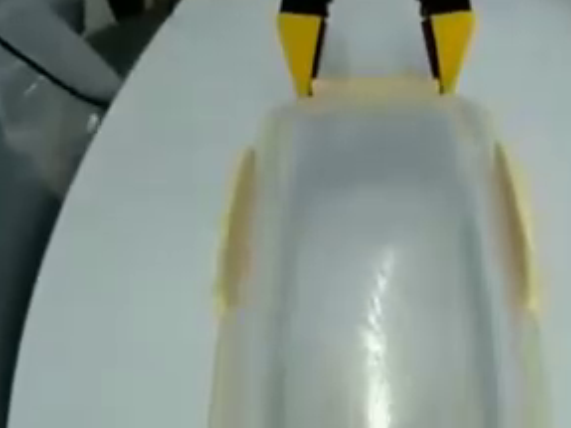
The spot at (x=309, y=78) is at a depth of 0.200 m.
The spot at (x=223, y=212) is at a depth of 0.263 m.
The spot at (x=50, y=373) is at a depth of 0.225 m.
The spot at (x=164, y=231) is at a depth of 0.266 m.
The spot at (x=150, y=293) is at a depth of 0.240 m.
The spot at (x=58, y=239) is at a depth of 0.292 m.
